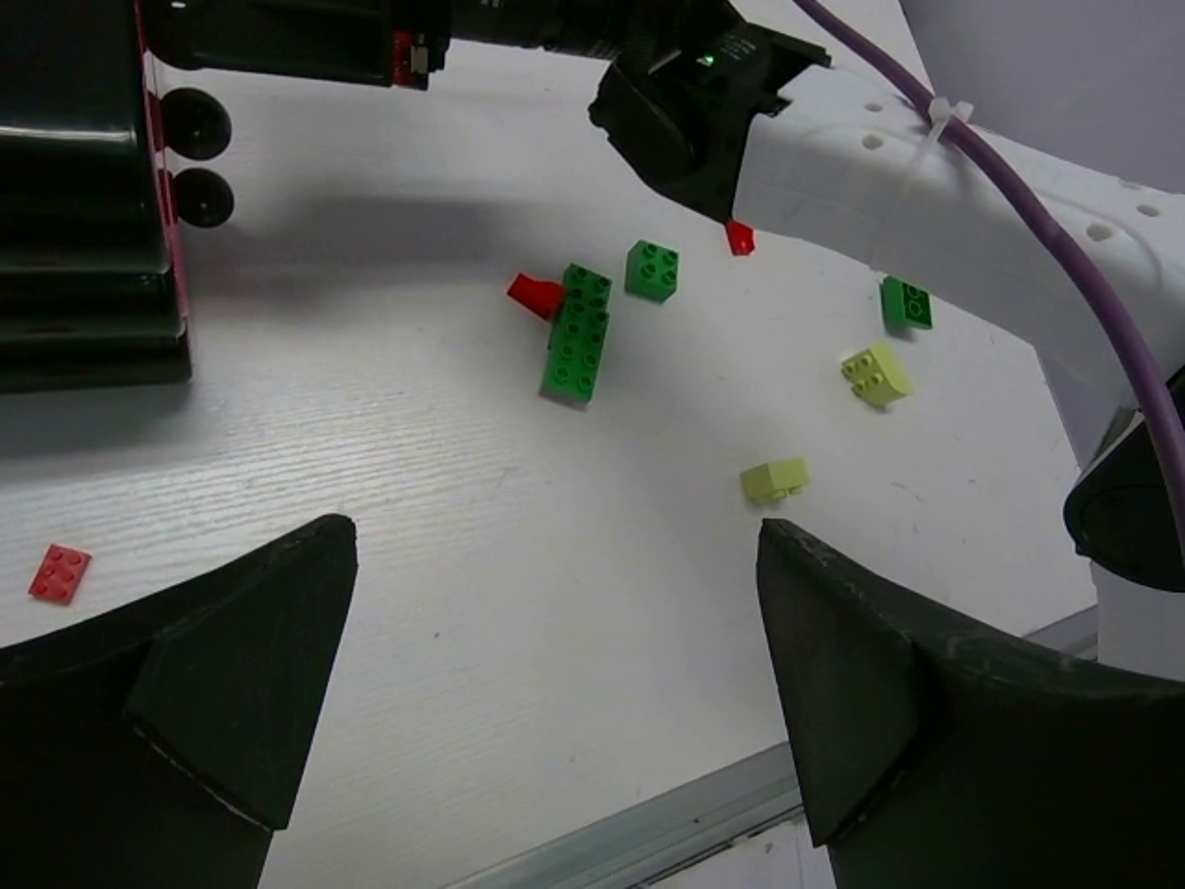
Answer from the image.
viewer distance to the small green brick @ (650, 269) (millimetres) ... 502
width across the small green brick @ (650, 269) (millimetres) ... 37
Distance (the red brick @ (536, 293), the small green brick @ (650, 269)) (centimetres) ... 9
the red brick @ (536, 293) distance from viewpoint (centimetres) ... 47
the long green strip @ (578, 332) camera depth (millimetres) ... 465
